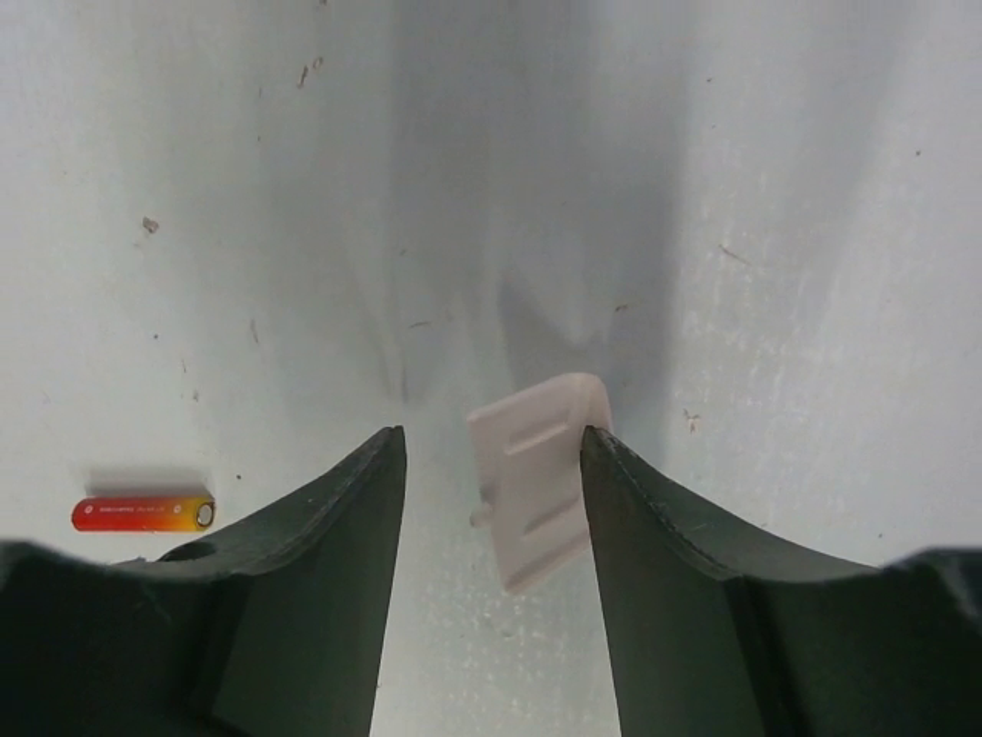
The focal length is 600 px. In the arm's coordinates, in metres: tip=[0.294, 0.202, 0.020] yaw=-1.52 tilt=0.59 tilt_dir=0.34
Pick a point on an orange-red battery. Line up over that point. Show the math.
Orange-red battery: at (100, 513)
Going straight down, the gripper lands at: (492, 440)
Error right in the image ≈ -0.121 m
Error up in the image ≈ -0.034 m
Image right, in the arm's axes = (cos(yaw), sin(yaw)) = (cos(-1.52), sin(-1.52)) = (0.051, -0.999)
Image up, in the arm's axes = (-sin(yaw), cos(yaw)) = (0.999, 0.051)
Move = error right · image right + error up · image up = -0.121 · (0.051, -0.999) + (-0.034) · (0.999, 0.051) = (-0.040, 0.119) m
New position = tip + move = (0.294, 0.202) + (-0.040, 0.119) = (0.254, 0.321) m
Distance to move = √((-0.040)² + 0.119²) = 0.126 m
Lined up to begin with (within 0.02 m)? 0.126 ≥ 0.02, so no
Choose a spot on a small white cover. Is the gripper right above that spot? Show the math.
Small white cover: at (527, 436)
Going straight down, the gripper lands at: (492, 440)
Error right in the image ≈ 0.008 m
Error up in the image ≈ 0.001 m
Image right, in the arm's axes = (cos(yaw), sin(yaw)) = (cos(-1.52), sin(-1.52)) = (0.051, -0.999)
Image up, in the arm's axes = (-sin(yaw), cos(yaw)) = (0.999, 0.051)
Move = error right · image right + error up · image up = 0.008 · (0.051, -0.999) + 0.001 · (0.999, 0.051) = (0.001, -0.008) m
New position = tip + move = (0.294, 0.202) + (0.001, -0.008) = (0.295, 0.194) m
Distance to move = √(0.001² + (-0.008)²) = 0.008 m
Lined up (within 0.02 m)? 0.008 < 0.02, so yes
